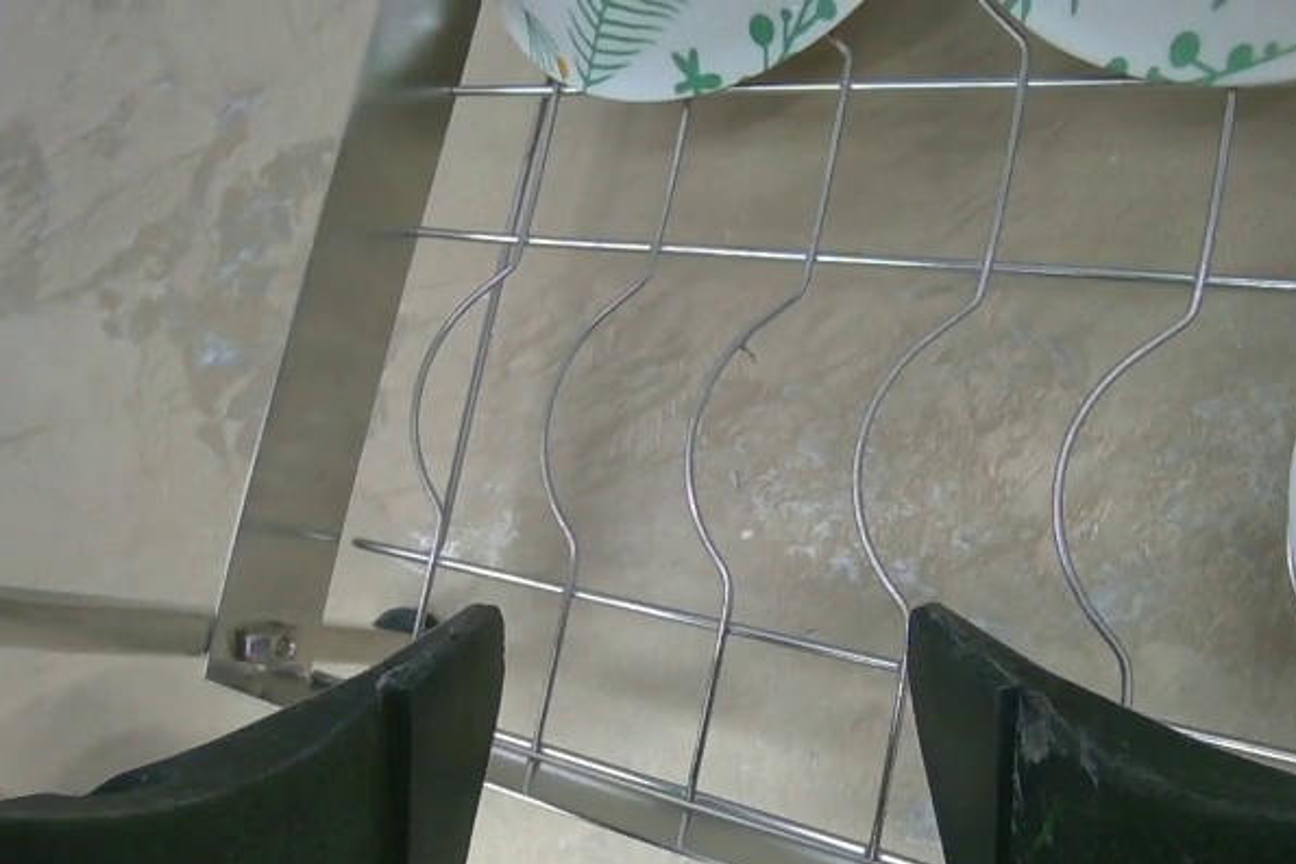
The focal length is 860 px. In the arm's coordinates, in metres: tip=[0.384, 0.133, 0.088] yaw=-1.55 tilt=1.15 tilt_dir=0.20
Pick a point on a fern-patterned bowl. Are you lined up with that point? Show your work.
Fern-patterned bowl: pixel (613, 48)
Where the gripper would land if lowered vertically: (817, 657)
Error right in the image ≈ -0.024 m
Error up in the image ≈ 0.135 m
Image right, in the arm's axes = (cos(yaw), sin(yaw)) = (cos(-1.55), sin(-1.55)) = (0.021, -1.000)
Image up, in the arm's axes = (-sin(yaw), cos(yaw)) = (1.000, 0.021)
Move = error right × image right + error up × image up = -0.024 × (0.021, -1.000) + 0.135 × (1.000, 0.021) = (0.134, 0.027) m
Goal = tip + move = (0.384, 0.133) + (0.134, 0.027) = (0.518, 0.160) m
Length of the move = √(0.134² + 0.027²) = 0.137 m
Lined up (within 0.02 m)? 0.137 ≥ 0.02, so no
